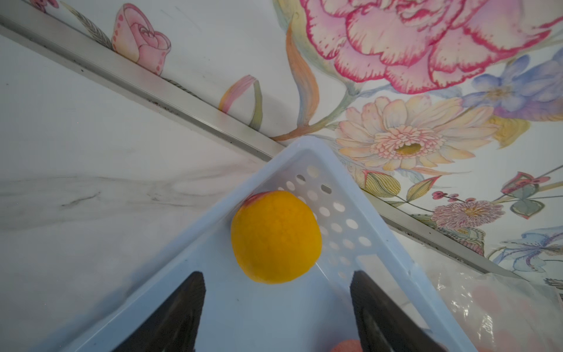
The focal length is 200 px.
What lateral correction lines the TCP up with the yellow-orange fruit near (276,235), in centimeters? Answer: left: 0.2 centimetres
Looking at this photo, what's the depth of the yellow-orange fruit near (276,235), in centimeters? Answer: 11.8 centimetres
